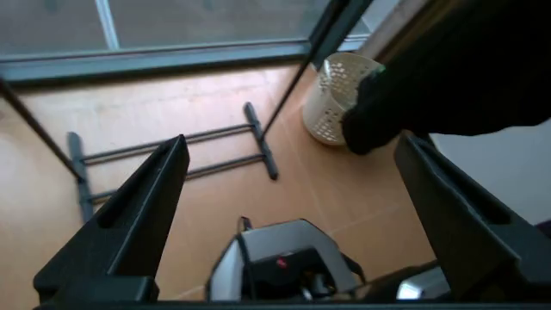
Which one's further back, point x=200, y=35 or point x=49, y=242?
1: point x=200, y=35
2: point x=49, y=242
1
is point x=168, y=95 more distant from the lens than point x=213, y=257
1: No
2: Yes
2
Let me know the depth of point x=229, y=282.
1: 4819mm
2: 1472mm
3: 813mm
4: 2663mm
3
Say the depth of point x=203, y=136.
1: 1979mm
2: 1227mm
2
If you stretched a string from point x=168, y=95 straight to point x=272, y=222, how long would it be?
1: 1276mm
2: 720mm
2
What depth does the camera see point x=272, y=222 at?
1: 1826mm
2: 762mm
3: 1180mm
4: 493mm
3
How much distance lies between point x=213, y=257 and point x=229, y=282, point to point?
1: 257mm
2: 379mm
1
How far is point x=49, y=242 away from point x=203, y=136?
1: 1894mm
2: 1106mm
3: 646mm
3
